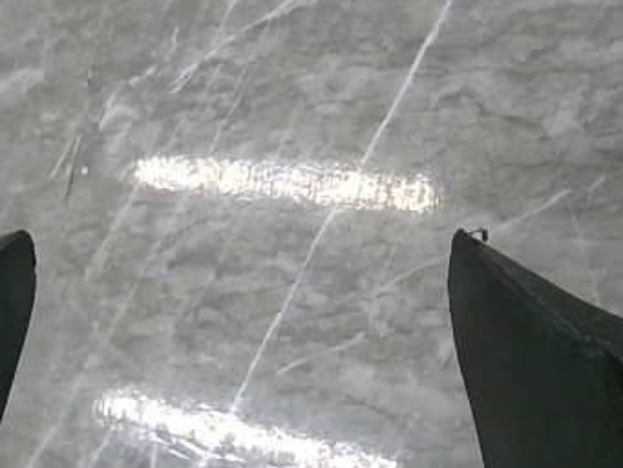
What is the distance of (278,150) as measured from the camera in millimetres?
350

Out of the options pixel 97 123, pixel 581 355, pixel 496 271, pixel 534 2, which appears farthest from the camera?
pixel 97 123

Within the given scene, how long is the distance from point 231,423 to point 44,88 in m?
0.217

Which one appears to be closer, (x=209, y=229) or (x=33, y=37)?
(x=209, y=229)

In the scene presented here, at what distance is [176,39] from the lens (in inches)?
14.79

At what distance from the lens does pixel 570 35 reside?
30.7 cm

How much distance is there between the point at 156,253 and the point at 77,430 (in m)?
0.101

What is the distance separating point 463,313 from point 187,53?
273mm

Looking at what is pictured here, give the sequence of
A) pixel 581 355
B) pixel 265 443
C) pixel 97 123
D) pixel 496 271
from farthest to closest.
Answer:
pixel 97 123, pixel 265 443, pixel 496 271, pixel 581 355

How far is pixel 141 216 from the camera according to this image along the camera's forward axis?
37.3 cm

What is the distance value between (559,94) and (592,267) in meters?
0.073

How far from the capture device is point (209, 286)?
0.356m

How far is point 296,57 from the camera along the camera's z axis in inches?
13.81

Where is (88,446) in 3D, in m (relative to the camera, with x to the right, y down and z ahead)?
(-0.114, 0.108, 0.372)

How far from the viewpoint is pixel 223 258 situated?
355 millimetres

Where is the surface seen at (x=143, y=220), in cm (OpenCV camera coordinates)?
(-8.8, -0.7, 37.2)

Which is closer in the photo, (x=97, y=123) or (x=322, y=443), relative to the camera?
(x=322, y=443)

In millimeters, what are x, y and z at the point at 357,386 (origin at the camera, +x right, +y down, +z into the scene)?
(19, 66, 327)

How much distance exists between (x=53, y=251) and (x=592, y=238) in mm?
272

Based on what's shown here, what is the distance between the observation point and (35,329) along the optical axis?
39.0 cm

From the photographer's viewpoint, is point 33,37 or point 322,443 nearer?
point 322,443

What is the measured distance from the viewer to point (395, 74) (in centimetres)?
33.3

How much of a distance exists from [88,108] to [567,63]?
9.79 inches
